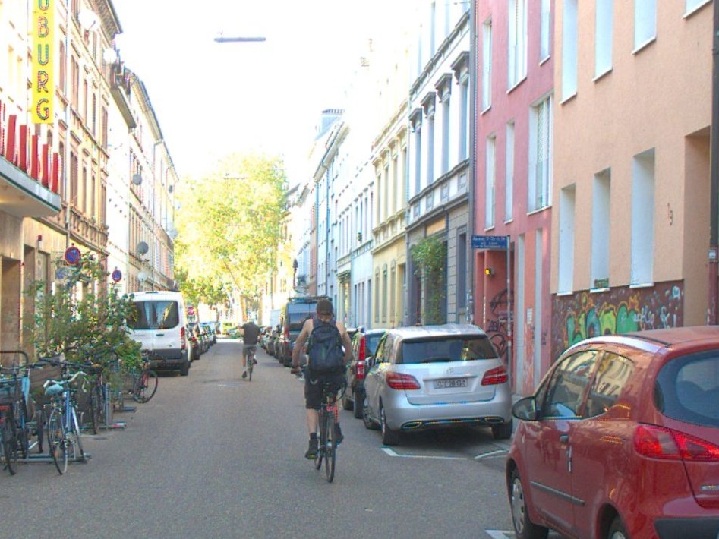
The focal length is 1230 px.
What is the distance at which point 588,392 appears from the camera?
773 cm

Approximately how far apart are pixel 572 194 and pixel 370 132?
33698 mm

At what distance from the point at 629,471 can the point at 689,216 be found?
1013cm

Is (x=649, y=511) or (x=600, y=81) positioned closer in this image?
(x=649, y=511)

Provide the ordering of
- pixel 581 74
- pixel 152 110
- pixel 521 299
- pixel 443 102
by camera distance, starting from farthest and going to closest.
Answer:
pixel 152 110
pixel 443 102
pixel 521 299
pixel 581 74

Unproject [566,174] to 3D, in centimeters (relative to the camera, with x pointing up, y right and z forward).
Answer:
(160, 365, 2212)

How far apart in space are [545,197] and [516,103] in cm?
305

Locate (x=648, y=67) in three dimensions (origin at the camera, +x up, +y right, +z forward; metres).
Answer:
(2.71, 4.07, 17.91)

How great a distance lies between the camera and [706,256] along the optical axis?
52.6 feet

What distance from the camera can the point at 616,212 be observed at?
62.9ft

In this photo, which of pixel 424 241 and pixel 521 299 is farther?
pixel 424 241

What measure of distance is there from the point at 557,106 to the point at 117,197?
41.2 m

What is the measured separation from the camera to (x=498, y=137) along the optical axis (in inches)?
1124

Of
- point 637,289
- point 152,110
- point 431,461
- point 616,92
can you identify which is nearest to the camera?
point 431,461

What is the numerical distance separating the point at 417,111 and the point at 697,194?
2433 cm

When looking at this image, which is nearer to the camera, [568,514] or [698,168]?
[568,514]

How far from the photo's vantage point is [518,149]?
2663 centimetres

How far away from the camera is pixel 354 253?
62.1 m

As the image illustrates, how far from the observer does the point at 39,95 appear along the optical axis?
107 feet

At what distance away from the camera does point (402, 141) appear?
44.9 m

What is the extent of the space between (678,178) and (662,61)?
5.75ft

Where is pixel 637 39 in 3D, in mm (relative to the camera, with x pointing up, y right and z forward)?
(3193, 4028, 18425)

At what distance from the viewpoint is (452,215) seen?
34.3 metres
